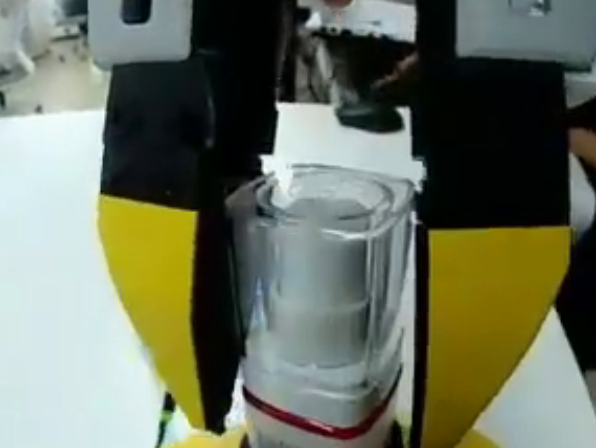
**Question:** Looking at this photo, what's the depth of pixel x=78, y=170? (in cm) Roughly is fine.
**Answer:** 54

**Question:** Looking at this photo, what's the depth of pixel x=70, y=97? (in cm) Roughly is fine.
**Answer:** 286

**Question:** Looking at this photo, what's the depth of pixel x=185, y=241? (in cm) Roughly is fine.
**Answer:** 6

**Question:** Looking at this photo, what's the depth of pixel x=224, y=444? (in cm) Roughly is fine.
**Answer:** 9

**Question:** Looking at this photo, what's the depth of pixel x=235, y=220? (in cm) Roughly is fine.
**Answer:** 7

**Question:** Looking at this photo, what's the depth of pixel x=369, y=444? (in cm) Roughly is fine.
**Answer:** 8

